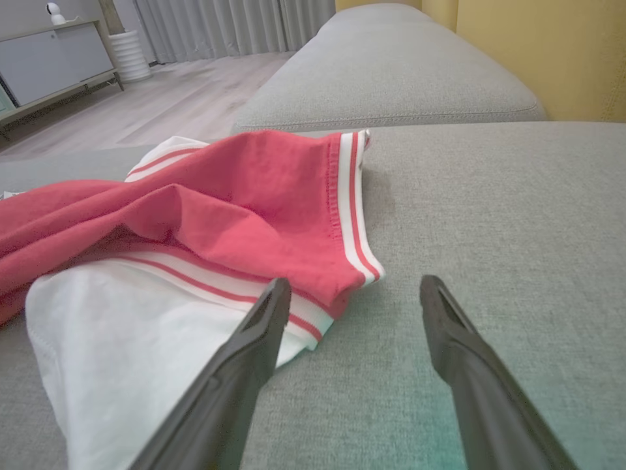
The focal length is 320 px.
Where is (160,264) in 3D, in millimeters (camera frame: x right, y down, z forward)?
(-79, 15, 176)

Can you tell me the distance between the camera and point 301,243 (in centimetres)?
18.6

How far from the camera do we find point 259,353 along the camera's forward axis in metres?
0.080

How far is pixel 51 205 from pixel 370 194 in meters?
0.191

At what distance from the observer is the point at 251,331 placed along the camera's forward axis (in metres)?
0.084

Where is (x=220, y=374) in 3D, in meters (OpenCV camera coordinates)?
(-0.020, 0.031, 0.071)

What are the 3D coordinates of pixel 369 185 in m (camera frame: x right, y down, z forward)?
(0.042, -0.037, 0.241)

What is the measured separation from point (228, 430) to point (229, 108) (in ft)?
6.831

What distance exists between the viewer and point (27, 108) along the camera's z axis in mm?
2033

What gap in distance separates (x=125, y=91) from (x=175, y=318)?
3175 millimetres

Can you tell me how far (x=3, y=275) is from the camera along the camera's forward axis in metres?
0.167

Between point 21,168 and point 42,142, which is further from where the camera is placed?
point 42,142

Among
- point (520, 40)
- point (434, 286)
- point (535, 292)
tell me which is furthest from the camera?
point (520, 40)

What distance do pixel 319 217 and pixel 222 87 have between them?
251.9 cm

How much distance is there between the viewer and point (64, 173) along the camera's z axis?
0.359m

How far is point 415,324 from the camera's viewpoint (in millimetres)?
144

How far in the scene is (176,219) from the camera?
0.584ft

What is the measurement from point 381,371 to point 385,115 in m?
0.471

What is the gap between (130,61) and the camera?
9.655ft

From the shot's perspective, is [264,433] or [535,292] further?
[535,292]

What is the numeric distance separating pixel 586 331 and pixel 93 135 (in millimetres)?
2253

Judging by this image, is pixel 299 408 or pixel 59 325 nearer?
pixel 299 408

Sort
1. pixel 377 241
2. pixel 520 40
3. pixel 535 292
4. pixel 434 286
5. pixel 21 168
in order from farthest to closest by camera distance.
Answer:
pixel 520 40
pixel 21 168
pixel 377 241
pixel 535 292
pixel 434 286
